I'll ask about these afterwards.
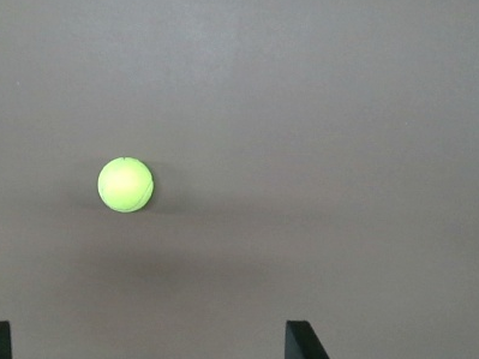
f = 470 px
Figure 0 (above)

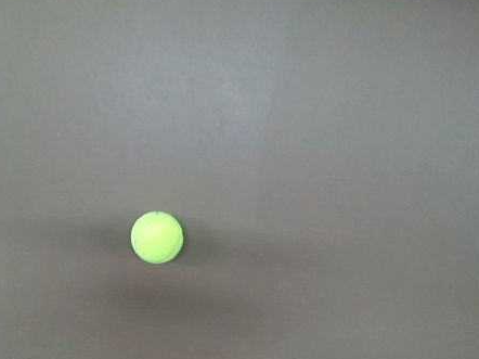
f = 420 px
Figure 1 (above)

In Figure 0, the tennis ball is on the left.
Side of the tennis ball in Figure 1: left.
